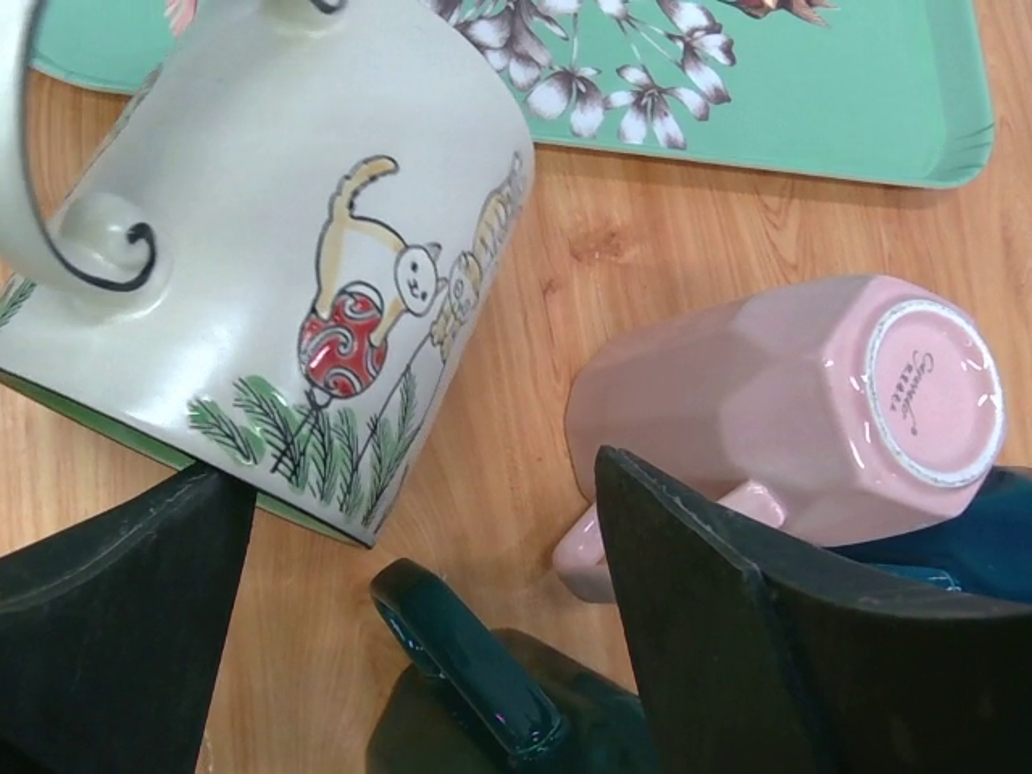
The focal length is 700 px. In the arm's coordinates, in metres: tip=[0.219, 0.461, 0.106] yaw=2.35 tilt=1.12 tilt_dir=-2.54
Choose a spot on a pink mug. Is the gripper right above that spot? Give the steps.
Pink mug: pixel (807, 395)
Where the gripper would land: (403, 467)
Error right in the picture ≈ 0.097 m
Error up in the picture ≈ 0.019 m
Picture right, in the arm's axes = (cos(yaw), sin(yaw)) = (cos(2.35), sin(2.35)) = (-0.703, 0.711)
Picture up, in the arm's axes = (-sin(yaw), cos(yaw)) = (-0.711, -0.703)
Move = error right × picture right + error up × picture up = 0.097 × (-0.703, 0.711) + 0.019 × (-0.711, -0.703) = (-0.082, 0.056) m
Target = tip + move = (0.219, 0.461) + (-0.082, 0.056) = (0.137, 0.517) m
Length of the move = √((-0.082)² + 0.056²) = 0.099 m
Lined up (within 0.02 m)? 0.099 ≥ 0.02, so no
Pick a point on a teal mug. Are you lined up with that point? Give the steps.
Teal mug: pixel (497, 708)
Where the gripper would land: (403, 467)
Error right in the picture ≈ 0.028 m
Error up in the picture ≈ -0.054 m
Picture right, in the arm's axes = (cos(yaw), sin(yaw)) = (cos(2.35), sin(2.35)) = (-0.703, 0.711)
Picture up, in the arm's axes = (-sin(yaw), cos(yaw)) = (-0.711, -0.703)
Move = error right × picture right + error up × picture up = 0.028 × (-0.703, 0.711) + (-0.054) × (-0.711, -0.703) = (0.019, 0.058) m
Target = tip + move = (0.219, 0.461) + (0.019, 0.058) = (0.238, 0.519) m
Length of the move = √(0.019² + 0.058²) = 0.061 m
Lined up (within 0.02 m)? 0.061 ≥ 0.02, so no
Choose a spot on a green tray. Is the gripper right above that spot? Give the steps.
Green tray: pixel (811, 87)
Where the gripper would land: (403, 467)
Error right in the picture ≈ 0.224 m
Error up in the picture ≈ 0.193 m
Picture right, in the arm's axes = (cos(yaw), sin(yaw)) = (cos(2.35), sin(2.35)) = (-0.703, 0.711)
Picture up, in the arm's axes = (-sin(yaw), cos(yaw)) = (-0.711, -0.703)
Move = error right × picture right + error up × picture up = 0.224 × (-0.703, 0.711) + 0.193 × (-0.711, -0.703) = (-0.295, 0.024) m
Target = tip + move = (0.219, 0.461) + (-0.295, 0.024) = (-0.076, 0.485) m
Length of the move = √((-0.295)² + 0.024²) = 0.296 m
Lined up (within 0.02 m)? 0.296 ≥ 0.02, so no
